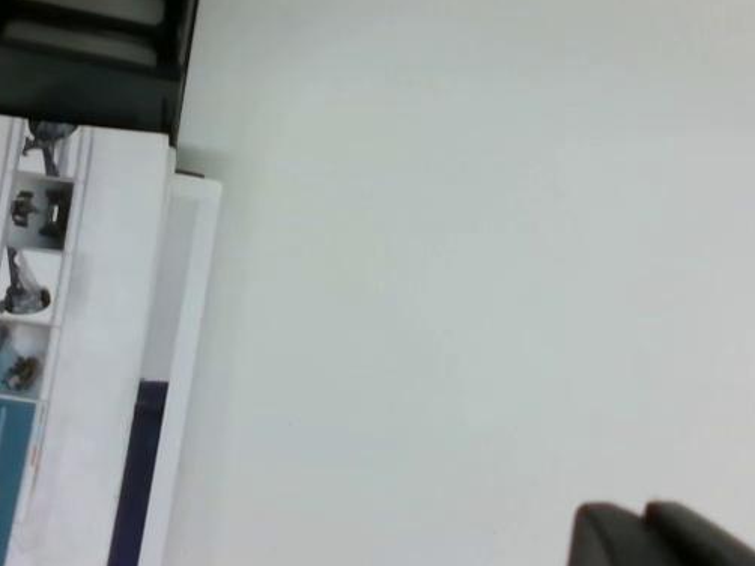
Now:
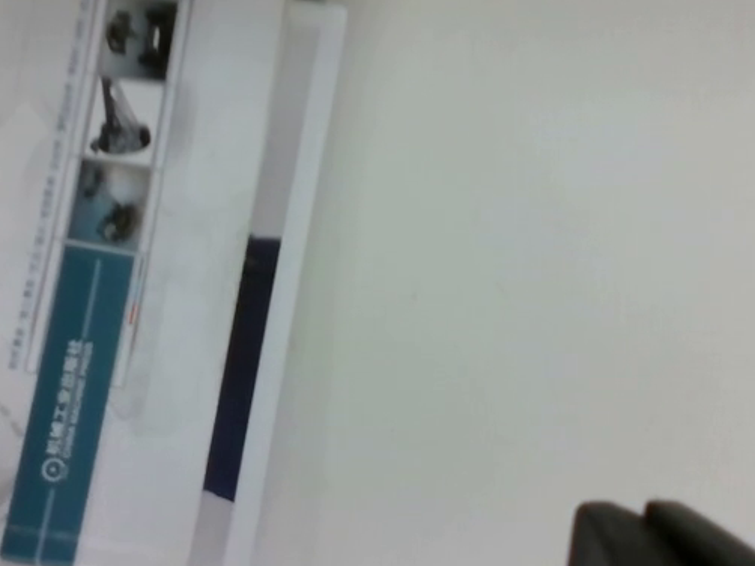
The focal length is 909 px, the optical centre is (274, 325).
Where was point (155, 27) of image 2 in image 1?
[54, 204]
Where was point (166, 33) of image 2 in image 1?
[64, 209]
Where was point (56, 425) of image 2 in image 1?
out of view
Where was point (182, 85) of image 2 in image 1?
[78, 252]
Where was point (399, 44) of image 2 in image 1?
[272, 205]
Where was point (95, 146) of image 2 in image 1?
[1, 307]
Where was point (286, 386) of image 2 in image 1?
[178, 509]
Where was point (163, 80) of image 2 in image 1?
[61, 249]
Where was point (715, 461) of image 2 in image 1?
[556, 562]
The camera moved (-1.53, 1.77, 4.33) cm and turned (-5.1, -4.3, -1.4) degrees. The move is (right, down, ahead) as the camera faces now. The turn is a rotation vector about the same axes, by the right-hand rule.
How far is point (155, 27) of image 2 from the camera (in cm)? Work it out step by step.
Same point in image 1: (54, 204)
Lens distortion: small
With the camera's turn undone = (54, 204) rotated by (5.1, 4.3, 1.4) degrees = (126, 118)
Shift in y = 118 - 27 = 91 px
Pixels from centre = 118 - 325 = -207 px
Depth = (focal length * move down - pixels from centre * move ahead) / shift = (909 * 1.77 - (-207) * 4.33) / 91 = (1608.93 - (-896.31)) / 91 = 2505.24 / 91 = 27.5 cm
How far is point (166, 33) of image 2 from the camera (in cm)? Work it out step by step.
Same point in image 1: (64, 209)
Lens distortion: small
With the camera's turn undone = (64, 209) rotated by (5.1, 4.3, 1.4) degrees = (136, 124)
Shift in y = 124 - 33 = 91 px
Pixels from centre = 124 - 325 = -201 px
Depth = (focal length * move down - pixels from centre * move ahead) / shift = (909 * 1.77 - (-201) * 4.33) / 91 = (1608.93 - (-870.33)) / 91 = 2479.26 / 91 = 27.2 cm
